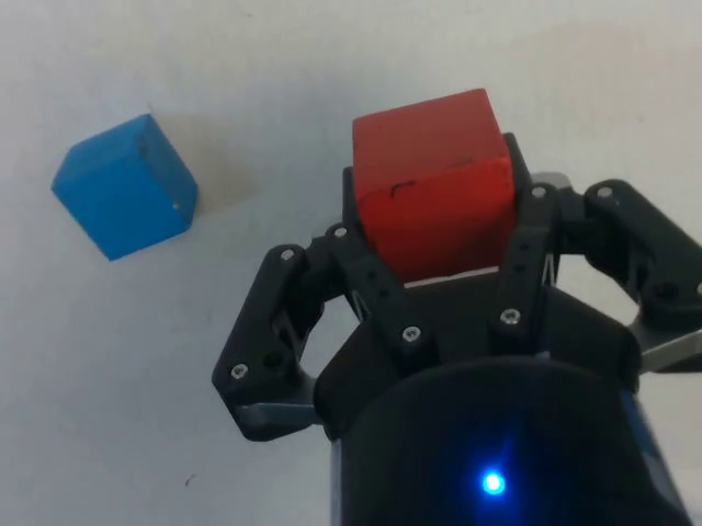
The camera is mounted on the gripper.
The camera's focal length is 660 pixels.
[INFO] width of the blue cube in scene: 65 millimetres
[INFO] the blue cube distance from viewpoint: 332 millimetres
